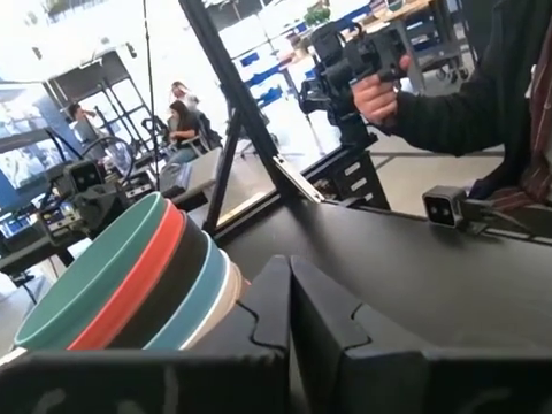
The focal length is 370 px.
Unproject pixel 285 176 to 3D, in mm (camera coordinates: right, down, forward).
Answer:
(20, -65, 808)

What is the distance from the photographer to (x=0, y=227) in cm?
110.5

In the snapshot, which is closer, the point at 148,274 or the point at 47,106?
the point at 148,274

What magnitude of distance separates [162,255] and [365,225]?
398 millimetres

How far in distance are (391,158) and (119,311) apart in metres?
3.032

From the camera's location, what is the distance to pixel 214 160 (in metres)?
1.378

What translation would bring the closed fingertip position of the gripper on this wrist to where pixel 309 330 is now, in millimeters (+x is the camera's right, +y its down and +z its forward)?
(3, 7, -29)

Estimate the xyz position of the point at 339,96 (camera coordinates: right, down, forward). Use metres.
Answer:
(0.145, -0.256, 0.869)

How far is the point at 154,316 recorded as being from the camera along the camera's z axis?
0.235m

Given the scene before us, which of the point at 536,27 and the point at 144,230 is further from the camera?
the point at 536,27

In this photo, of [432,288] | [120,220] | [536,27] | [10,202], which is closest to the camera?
[120,220]

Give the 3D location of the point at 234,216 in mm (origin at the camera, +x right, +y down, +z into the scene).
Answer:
(-95, 22, 832)

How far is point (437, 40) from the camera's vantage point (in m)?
3.650

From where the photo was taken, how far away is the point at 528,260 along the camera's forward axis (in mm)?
380

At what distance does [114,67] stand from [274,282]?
16.772 ft

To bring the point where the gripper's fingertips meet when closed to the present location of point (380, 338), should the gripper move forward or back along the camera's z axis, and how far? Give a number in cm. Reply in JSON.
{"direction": "back", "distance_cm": 4.8}

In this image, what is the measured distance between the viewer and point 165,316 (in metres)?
0.240

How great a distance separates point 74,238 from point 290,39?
463.7 cm

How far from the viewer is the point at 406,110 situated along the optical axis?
32.41 inches

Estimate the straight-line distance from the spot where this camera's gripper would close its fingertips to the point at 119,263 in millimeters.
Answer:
155

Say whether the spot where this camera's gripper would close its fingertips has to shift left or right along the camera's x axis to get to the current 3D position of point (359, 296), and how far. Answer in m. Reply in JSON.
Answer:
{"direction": "right", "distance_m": 0.094}

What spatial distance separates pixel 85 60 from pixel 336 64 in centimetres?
449.0

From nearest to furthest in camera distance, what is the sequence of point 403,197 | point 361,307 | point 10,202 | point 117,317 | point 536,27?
point 361,307 → point 117,317 → point 536,27 → point 10,202 → point 403,197

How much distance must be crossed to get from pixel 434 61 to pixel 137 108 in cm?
338.2

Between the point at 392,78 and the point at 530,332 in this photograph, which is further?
the point at 392,78

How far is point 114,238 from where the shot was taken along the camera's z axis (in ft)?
1.054

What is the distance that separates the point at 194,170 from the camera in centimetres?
134.8
